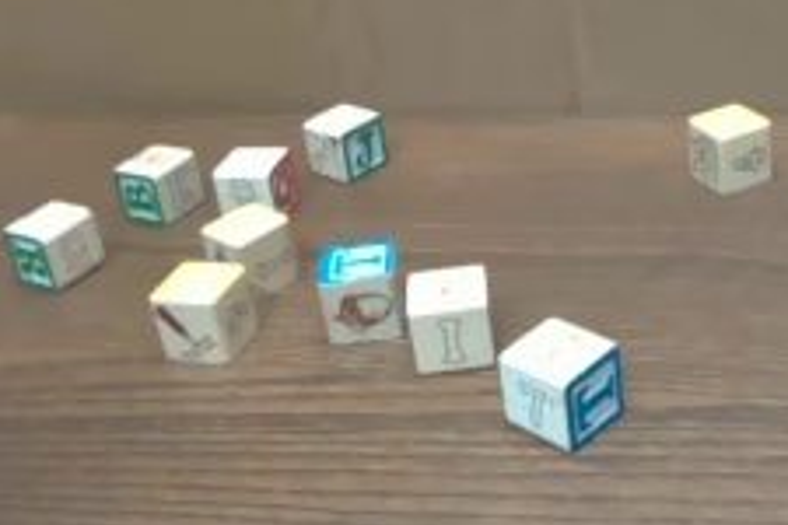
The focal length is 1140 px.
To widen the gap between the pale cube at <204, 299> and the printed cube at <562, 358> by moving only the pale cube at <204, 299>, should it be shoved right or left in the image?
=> left
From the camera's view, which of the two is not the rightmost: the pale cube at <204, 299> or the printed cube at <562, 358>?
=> the pale cube
